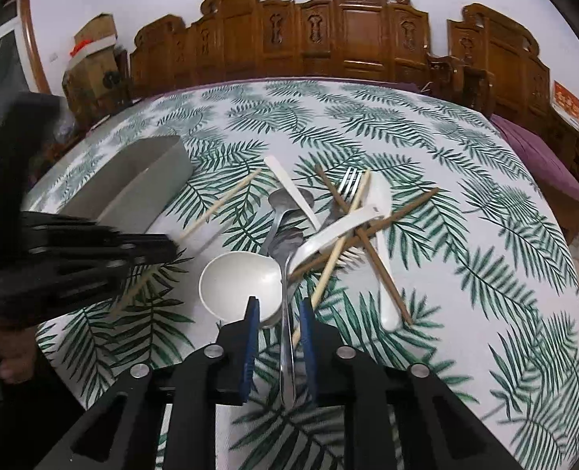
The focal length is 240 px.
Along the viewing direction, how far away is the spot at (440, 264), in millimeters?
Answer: Its depth is about 180 millimeters.
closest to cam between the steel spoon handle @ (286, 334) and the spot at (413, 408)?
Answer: The spot at (413, 408) is closest.
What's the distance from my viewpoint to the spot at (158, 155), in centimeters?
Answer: That's 31.1 centimeters.
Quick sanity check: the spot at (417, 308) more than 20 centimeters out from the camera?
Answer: No.
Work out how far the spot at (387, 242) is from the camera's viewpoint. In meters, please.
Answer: Depth: 0.202 meters.
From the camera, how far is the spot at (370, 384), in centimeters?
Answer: Approximately 5.8 centimeters.
